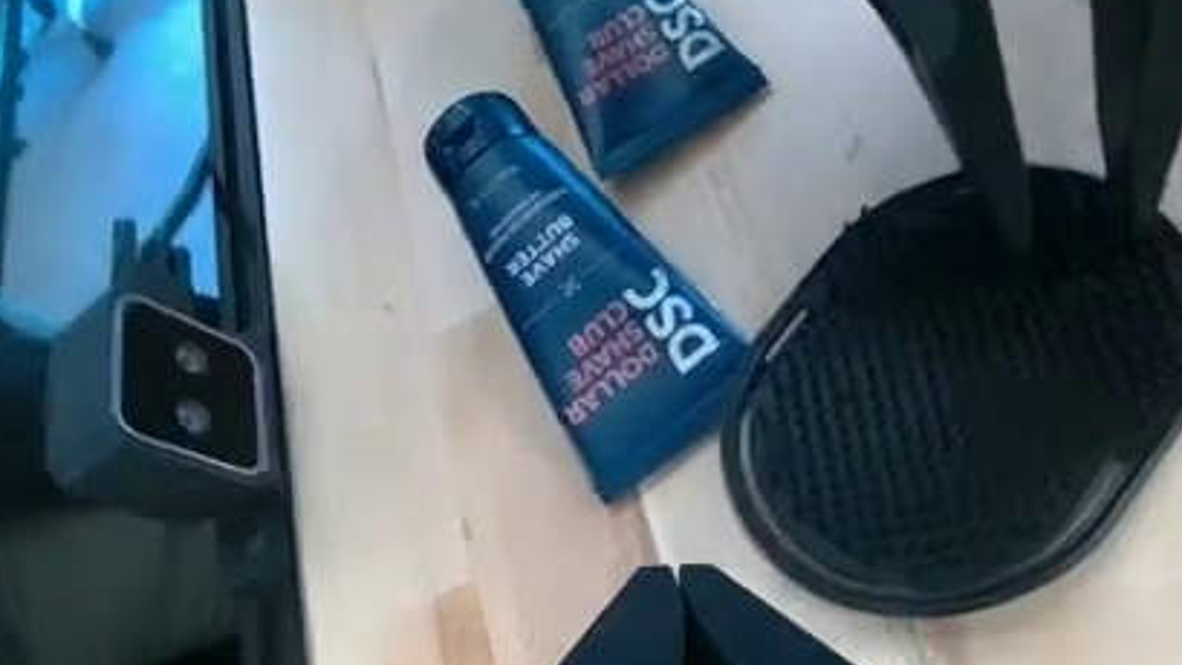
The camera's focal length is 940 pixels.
What depth does the camera see the navy tube at 634,351 at, in cm?

I'd say 20.3 cm.

Is the navy tube at 634,351's width bigger than 5.9 cm?

No

